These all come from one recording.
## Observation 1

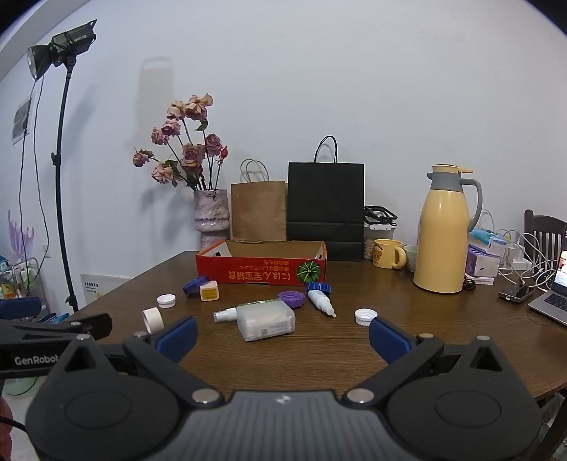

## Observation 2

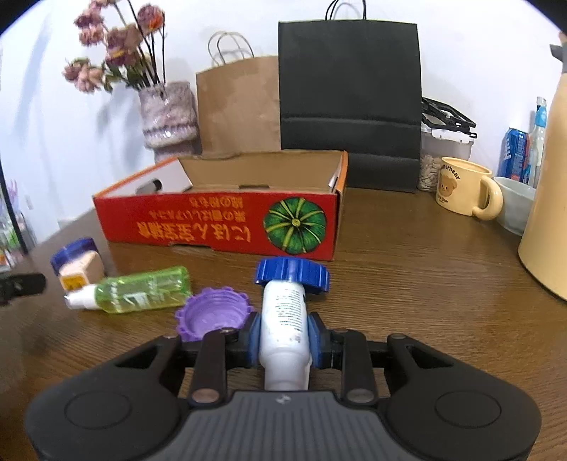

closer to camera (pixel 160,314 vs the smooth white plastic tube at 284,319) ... smooth white plastic tube at 284,319
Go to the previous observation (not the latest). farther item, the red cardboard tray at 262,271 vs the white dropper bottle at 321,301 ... red cardboard tray
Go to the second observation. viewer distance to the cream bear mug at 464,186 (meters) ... 0.328
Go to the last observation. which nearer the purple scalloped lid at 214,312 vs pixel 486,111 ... purple scalloped lid at 214,312
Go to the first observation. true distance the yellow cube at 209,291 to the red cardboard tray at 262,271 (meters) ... 0.147
